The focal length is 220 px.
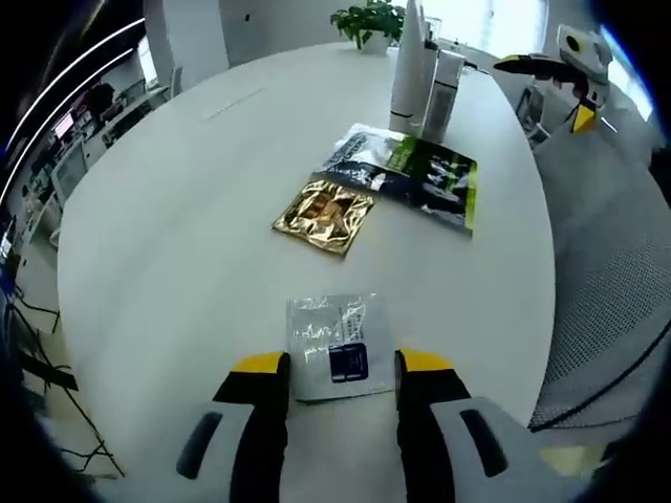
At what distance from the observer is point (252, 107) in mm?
317

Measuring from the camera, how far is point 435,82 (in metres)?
0.173

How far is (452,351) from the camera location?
0.121 metres

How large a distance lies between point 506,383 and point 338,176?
0.222m

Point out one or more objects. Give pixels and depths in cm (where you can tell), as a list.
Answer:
- plant (367,21)
- green-and-black packet (414,173): 19.8 cm
- bottle (442,94): 18.0 cm
- dark label (350,363): 11.7 cm
- gold sachet (326,215): 17.4 cm

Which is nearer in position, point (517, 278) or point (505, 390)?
point (505, 390)

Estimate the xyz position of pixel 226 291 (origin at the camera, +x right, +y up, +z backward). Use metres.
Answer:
(-0.081, -0.028, -0.142)

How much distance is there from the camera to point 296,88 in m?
0.361

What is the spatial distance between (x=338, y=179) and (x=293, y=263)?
0.090 meters

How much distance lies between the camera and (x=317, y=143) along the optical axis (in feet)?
0.767

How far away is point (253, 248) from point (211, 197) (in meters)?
0.089

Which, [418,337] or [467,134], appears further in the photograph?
[467,134]

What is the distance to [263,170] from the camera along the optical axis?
0.210 metres

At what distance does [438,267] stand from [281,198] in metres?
0.141

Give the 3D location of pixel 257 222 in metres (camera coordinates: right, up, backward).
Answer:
(-0.068, 0.024, -0.174)

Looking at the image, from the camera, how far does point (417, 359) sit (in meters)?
0.089

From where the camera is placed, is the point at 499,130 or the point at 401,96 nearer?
the point at 401,96

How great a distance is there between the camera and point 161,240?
0.168 metres
